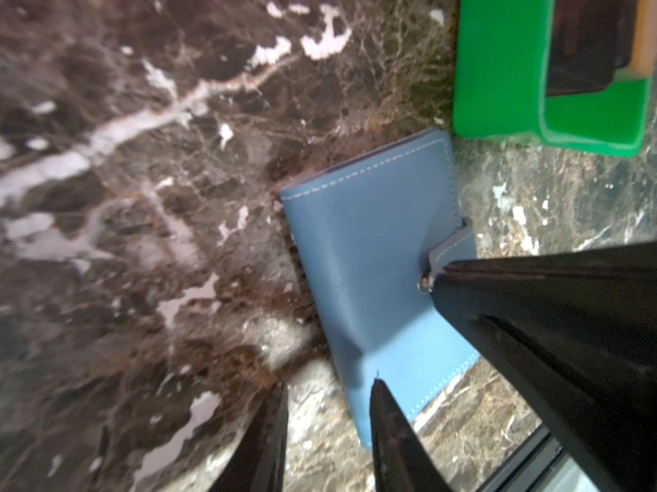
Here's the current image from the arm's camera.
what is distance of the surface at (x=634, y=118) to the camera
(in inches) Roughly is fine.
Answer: Depth: 5 inches.
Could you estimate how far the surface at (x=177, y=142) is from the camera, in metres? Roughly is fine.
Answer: 0.08 metres.
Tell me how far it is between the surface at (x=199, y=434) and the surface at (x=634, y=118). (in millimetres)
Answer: About 226 millimetres apart.
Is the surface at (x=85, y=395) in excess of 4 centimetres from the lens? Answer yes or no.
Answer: yes
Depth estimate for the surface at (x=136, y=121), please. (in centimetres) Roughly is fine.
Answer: Roughly 7 centimetres from the viewpoint.
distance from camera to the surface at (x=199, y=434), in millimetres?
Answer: About 96 millimetres from the camera.
